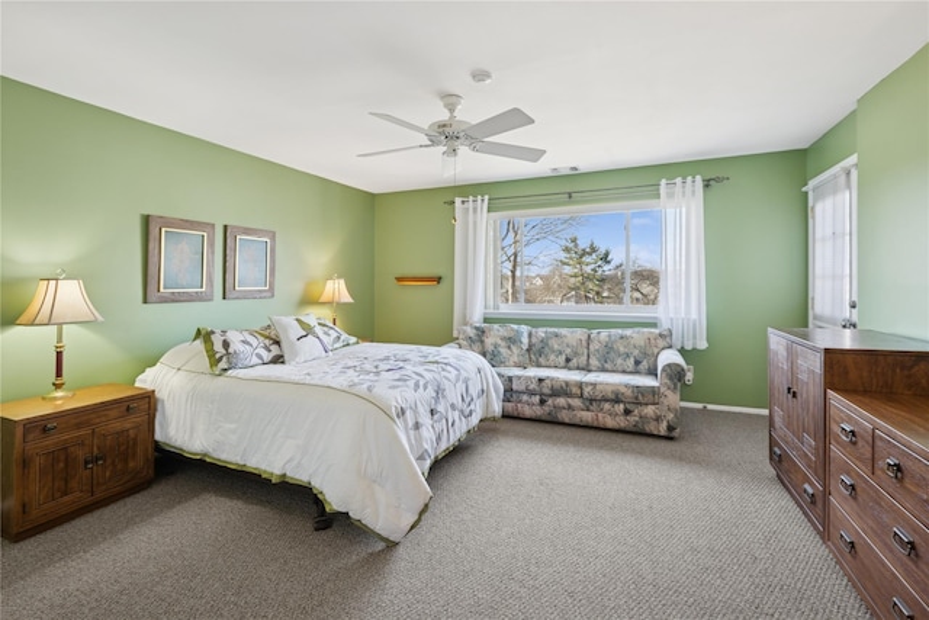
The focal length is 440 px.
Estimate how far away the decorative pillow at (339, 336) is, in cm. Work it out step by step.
Edge pixels: (317, 320), (358, 343)
Physical span ≈ 44.1 cm
Span in the image = √((358 − 317)² + (343 − 320)²) = 47 px
Distance from the camera = focal length × physical span / span in the image = 440 × 44.1 / 47 = 412.9 cm
